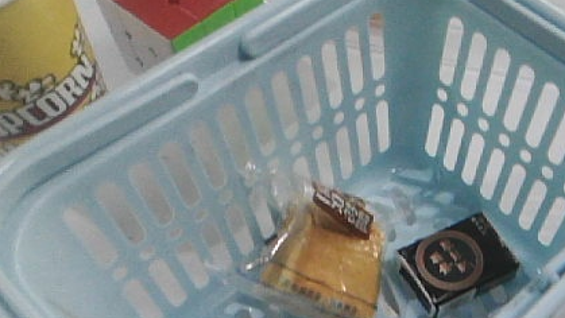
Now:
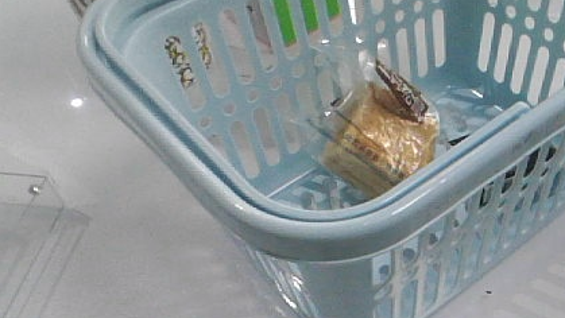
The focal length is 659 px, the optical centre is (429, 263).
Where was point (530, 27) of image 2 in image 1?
[484, 129]
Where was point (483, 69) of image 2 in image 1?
[432, 154]
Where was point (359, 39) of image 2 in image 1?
[294, 150]
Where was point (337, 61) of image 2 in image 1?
[271, 176]
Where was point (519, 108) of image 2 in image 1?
out of view
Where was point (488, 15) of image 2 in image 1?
[437, 107]
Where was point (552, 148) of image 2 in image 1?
hidden
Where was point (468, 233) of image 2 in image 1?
out of view
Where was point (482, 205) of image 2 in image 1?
out of view
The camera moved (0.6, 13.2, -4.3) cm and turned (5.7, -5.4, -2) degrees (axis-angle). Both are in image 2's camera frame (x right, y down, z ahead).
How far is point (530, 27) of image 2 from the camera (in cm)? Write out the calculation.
In image 1: (484, 129)
Lens distortion: small
With the camera's turn undone = (484, 129) rotated by (-5.7, 5.4, 2) degrees = (549, 198)
Parallax in y = 198 - 27 = 171 px
Pixels from centre = 198 - 263 = -65 px
Depth = (focal length · move down - pixels from centre · move ahead) / parallax = (659 · 13.2 - (-65) · (-4.3)) / 171 = (8698.8 - 279.5) / 171 = 8419.3 / 171 = 49.2 cm
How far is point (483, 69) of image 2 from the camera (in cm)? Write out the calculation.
In image 1: (432, 154)
Lens distortion: small
With the camera's turn undone = (432, 154) rotated by (-5.7, 5.4, 2) degrees = (497, 221)
Parallax in y = 221 - 69 = 152 px
Pixels from centre = 221 - 263 = -42 px
Depth = (focal length · move down - pixels from centre · move ahead) / parallax = (659 · 13.2 - (-42) · (-4.3)) / 152 = (8698.8 - 180.6) / 152 = 8518.2 / 152 = 56.0 cm
